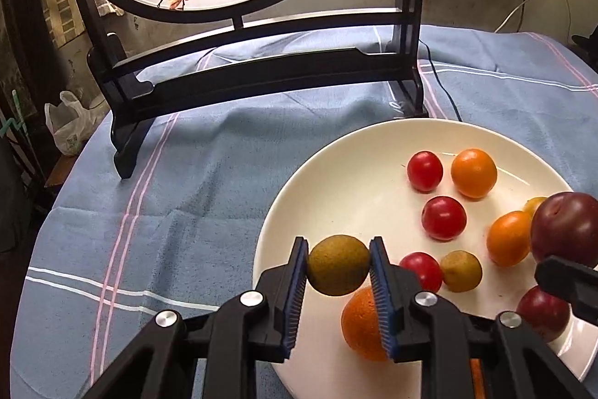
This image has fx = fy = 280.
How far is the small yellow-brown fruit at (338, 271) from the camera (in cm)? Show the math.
True size ≈ 2.5 cm
Opposite edges: (338, 234), (338, 296)
Size in the image = 296 - 234 = 62 px
Depth = focal length · true size / size in the image = 280 · 2.5 / 62 = 11.3 cm
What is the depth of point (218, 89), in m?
0.283
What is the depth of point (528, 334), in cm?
5.5
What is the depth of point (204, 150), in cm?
27.1
